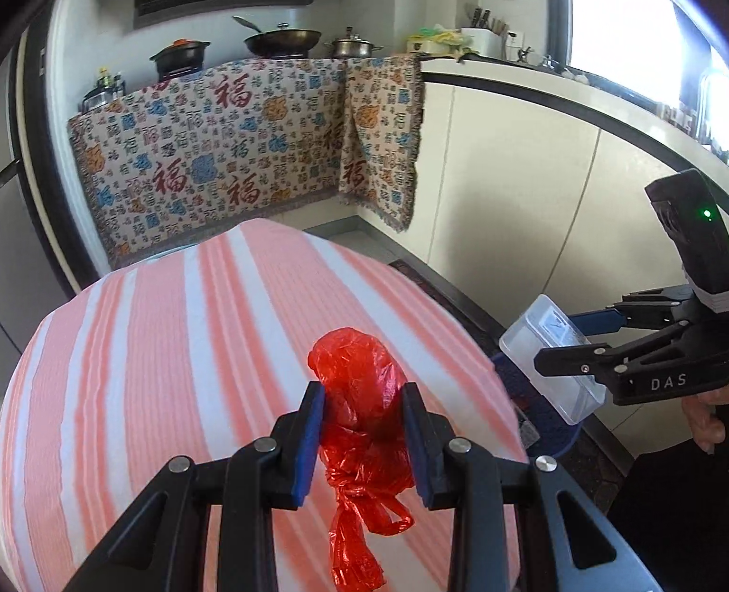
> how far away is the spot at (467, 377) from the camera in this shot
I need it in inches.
The spot at (467, 377) lies at roughly 9.5 in from the camera.
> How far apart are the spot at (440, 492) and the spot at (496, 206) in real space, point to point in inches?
Between the spot at (440, 492) and the spot at (496, 206), the distance is 30.2 in.
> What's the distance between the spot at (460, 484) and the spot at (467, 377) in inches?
The segment joining the spot at (460, 484) and the spot at (467, 377) has a length of 7.6 in.
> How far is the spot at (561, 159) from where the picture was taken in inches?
In this image, the depth of the spot at (561, 159) is roughly 19.0 in.
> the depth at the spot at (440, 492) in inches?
The spot at (440, 492) lies at roughly 2.4 in from the camera.
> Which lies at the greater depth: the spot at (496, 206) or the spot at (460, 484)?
For the spot at (496, 206) versus the spot at (460, 484), the deeper object is the spot at (496, 206).
